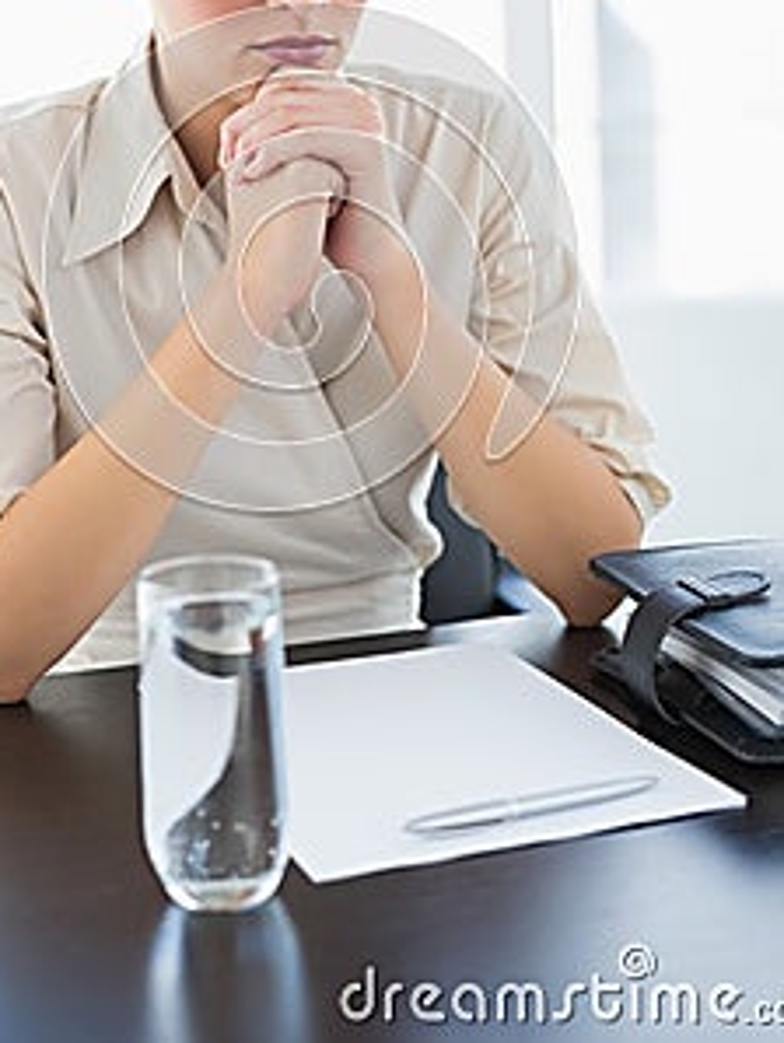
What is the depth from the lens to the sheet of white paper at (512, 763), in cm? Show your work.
Edges: (297, 867), (742, 794)
True size across the view: about 24.0 cm
Size in pixels = sqrt((742 - 297)^2 + (867 - 794)^2) = 451 px
Focal length: about 2180 px
Distance from the camera = focal length * true size / size in pixels = 2180 * 24.0 / 451 = 116.0 cm
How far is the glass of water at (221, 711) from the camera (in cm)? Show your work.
Edges: (207, 556), (216, 911)
True size across the view: about 15.9 cm
Size in pixels = sqrt((216 - 207)^2 + (911 - 556)^2) = 355 px
Distance from the camera = focal length * true size / size in pixels = 2180 * 15.9 / 355 = 97.6 cm
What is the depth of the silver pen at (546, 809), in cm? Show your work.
Edges: (407, 829), (655, 785)
True size across the view: about 12.6 cm
Size in pixels = sqrt((655 - 407)^2 + (829 - 785)^2) = 252 px
Distance from the camera = focal length * true size / size in pixels = 2180 * 12.6 / 252 = 109.0 cm
